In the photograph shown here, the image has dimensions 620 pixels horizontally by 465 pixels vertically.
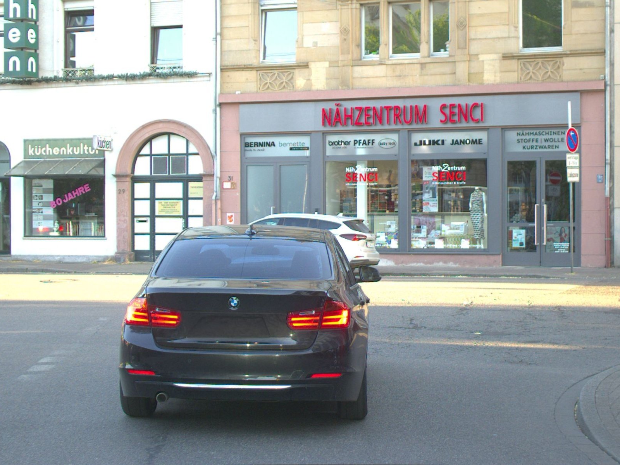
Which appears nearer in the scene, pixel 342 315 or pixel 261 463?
pixel 261 463

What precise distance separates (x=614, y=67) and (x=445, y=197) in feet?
18.3

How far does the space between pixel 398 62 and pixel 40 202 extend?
38.4ft

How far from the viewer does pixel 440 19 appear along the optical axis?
1359 inches

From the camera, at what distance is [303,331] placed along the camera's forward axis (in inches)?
347

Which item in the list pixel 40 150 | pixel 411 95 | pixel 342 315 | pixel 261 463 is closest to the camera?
pixel 261 463

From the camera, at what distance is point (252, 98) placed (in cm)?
3613

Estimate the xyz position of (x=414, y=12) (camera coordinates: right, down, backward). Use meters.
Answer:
(3.20, -6.69, -40.58)

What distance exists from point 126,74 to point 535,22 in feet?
38.5

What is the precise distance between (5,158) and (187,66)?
6.97 meters

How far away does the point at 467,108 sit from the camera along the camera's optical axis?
34081 mm

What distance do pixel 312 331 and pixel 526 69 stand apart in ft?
84.8

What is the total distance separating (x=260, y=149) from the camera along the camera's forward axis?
36582mm

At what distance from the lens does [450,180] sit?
3447 centimetres

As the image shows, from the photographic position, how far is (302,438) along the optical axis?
30.1ft

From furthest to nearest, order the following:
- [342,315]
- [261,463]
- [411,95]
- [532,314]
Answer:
[411,95]
[532,314]
[342,315]
[261,463]

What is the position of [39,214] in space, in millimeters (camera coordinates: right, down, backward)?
(-7953, -513, -39176)

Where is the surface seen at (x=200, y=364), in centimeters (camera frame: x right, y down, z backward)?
(-72, 86, -873)

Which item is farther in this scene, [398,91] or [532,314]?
[398,91]

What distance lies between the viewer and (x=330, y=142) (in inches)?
1399

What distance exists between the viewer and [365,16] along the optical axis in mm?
35160

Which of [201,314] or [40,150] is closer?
[201,314]

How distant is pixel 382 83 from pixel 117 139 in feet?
25.7
